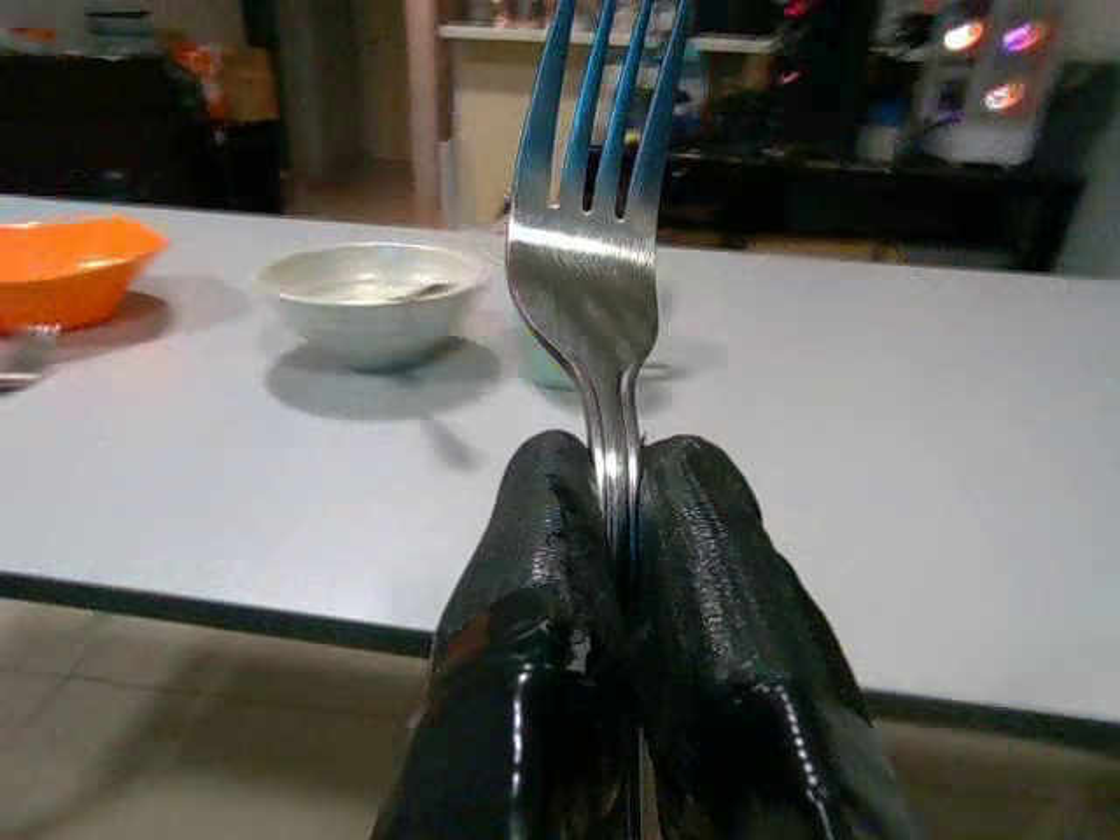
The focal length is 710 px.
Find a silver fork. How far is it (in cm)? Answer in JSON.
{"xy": [578, 258], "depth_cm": 11.4}
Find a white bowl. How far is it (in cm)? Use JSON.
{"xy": [368, 280], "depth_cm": 55.0}
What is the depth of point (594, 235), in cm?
11.5
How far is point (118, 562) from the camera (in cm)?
29.7
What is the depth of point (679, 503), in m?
0.076
